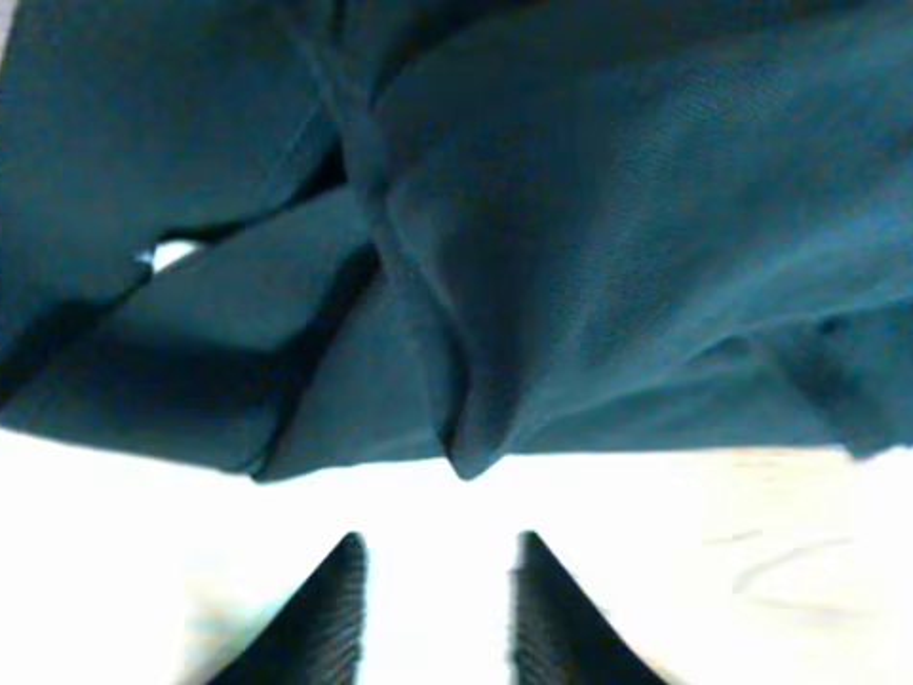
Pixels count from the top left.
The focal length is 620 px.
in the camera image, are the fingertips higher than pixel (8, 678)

Yes.

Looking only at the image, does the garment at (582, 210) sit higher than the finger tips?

Yes.

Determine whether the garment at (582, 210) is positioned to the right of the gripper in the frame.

Yes.

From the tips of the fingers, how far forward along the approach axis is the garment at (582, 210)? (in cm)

About 3.3 cm.

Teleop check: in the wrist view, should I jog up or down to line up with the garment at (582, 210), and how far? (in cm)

Up: 4.6 cm.

